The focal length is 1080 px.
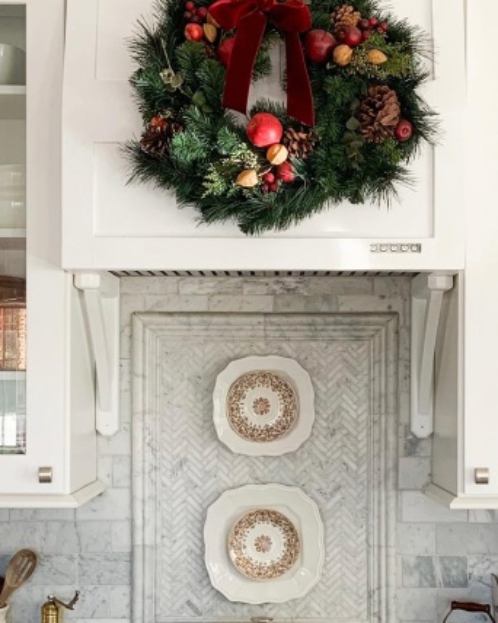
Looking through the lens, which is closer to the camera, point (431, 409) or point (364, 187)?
point (364, 187)

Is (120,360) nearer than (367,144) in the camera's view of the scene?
No

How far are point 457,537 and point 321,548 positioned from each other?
0.31 m

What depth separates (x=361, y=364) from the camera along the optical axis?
2.43 m

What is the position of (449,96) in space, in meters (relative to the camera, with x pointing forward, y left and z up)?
(1.99, -0.37, 0.39)

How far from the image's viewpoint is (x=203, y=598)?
7.93 ft

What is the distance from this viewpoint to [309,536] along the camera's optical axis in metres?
2.40

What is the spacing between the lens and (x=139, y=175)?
6.50 feet

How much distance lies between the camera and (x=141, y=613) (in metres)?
2.41

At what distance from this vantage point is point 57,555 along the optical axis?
95.8 inches

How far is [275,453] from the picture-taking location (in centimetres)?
242

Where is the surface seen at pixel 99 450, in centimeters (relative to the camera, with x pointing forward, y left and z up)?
(244, 34, -31)

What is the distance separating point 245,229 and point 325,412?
0.62 metres

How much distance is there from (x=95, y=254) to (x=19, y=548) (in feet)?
2.68

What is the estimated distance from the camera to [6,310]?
208 centimetres

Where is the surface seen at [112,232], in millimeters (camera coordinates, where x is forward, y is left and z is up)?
(1998, 250, 145)

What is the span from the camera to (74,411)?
214 centimetres

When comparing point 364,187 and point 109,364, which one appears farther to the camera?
point 109,364

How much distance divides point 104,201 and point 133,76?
0.76 ft

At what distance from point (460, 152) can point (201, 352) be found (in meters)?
0.78

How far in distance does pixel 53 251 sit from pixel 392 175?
649 millimetres
